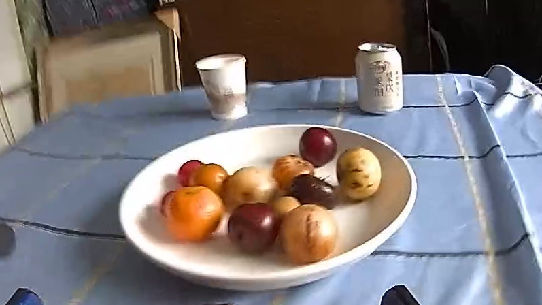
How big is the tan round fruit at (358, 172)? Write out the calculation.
True size ≈ 4.4 cm
Opposite edges: (354, 147), (364, 199)
Size in pixels = √((364 - 354)² + (199 - 147)²) = 53 px
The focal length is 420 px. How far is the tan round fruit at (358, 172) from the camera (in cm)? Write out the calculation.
Depth = focal length · true size / size in pixels = 420 · 4.4 / 53 = 34.9 cm
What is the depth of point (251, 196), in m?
0.360
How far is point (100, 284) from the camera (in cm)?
32.6
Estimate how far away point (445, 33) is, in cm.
108.0
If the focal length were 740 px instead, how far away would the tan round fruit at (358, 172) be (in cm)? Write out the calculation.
Depth = focal length · true size / size in pixels = 740 · 4.4 / 53 = 61.4 cm
